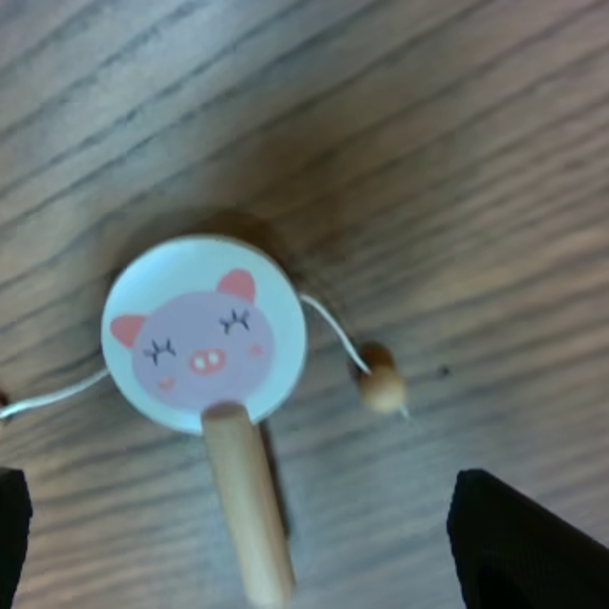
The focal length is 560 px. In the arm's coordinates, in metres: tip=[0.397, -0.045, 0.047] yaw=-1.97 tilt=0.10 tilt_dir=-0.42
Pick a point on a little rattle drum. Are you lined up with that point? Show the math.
Little rattle drum: at (204, 337)
Spot straight below the gripper: (231, 380)
Error right in the picture: about -0.006 m
Error up in the picture: about 0.012 m
Picture right, in the arm's axes = (cos(yaw), sin(yaw)) = (cos(-1.97), sin(-1.97)) = (-0.389, -0.921)
Picture up, in the arm's axes = (-sin(yaw), cos(yaw)) = (0.921, -0.389)
Move = error right * picture right + error up * picture up = -0.006 * (-0.389, -0.921) + 0.012 * (0.921, -0.389) = (0.013, 0.001) m
Goal = tip + move = (0.397, -0.045) + (0.013, 0.001) = (0.410, -0.044) m
Distance to move = sqrt(0.013^2 + 0.001^2) = 0.013 m
Lined up (within 0.02 m)? 0.013 < 0.02, so yes
